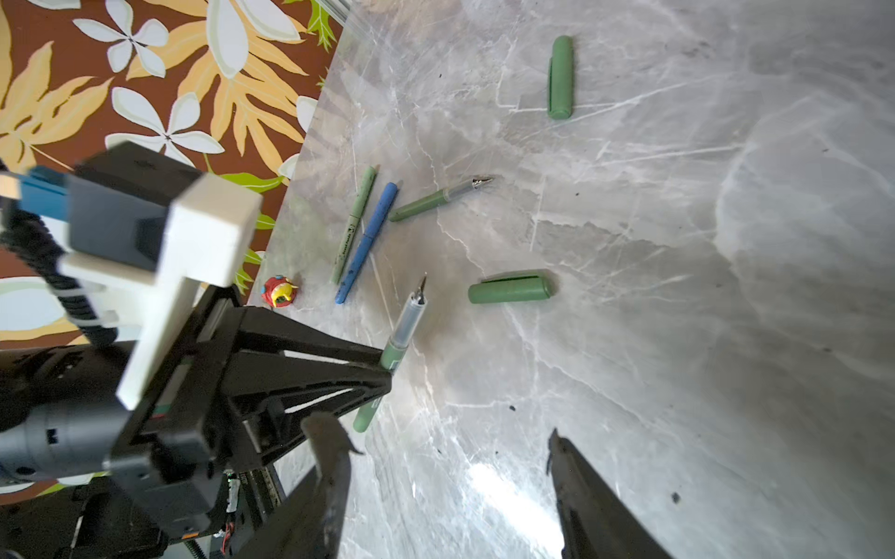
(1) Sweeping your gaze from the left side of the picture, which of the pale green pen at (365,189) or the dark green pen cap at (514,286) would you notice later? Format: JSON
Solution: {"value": "the dark green pen cap"}
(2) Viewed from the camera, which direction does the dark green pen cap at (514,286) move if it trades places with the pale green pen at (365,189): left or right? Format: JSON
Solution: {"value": "left"}
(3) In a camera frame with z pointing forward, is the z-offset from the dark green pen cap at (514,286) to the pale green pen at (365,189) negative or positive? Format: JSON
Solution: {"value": "positive"}
